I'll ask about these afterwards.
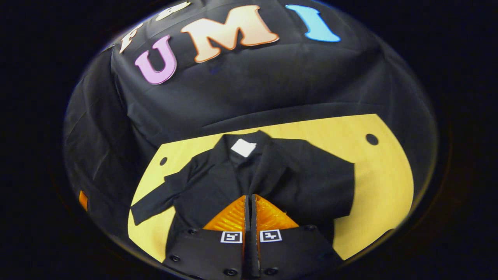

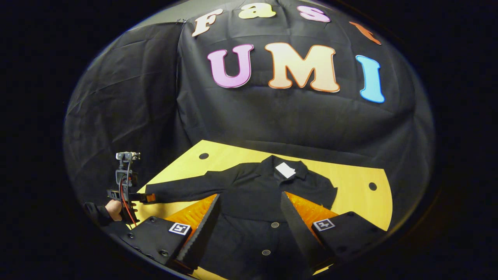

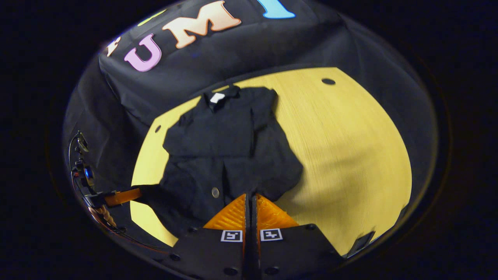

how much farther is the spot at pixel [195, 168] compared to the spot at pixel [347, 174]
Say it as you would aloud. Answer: Five inches.
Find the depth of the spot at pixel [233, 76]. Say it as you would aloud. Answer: Twenty-five inches.
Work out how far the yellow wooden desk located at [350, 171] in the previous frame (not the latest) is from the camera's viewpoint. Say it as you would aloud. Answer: Seventeen inches.
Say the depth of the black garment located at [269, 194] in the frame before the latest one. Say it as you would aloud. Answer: Fifteen inches.
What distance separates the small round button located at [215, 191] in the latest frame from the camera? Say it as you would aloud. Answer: Ten inches.
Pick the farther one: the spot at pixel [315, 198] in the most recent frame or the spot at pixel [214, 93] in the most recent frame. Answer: The spot at pixel [214, 93] in the most recent frame.
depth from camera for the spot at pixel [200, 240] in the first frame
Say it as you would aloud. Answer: Two inches.
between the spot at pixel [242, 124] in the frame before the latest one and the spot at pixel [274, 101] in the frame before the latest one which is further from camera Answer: The spot at pixel [242, 124] in the frame before the latest one.
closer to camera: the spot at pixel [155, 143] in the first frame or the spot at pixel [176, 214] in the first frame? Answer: The spot at pixel [176, 214] in the first frame.
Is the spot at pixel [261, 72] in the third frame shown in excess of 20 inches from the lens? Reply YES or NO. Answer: YES.
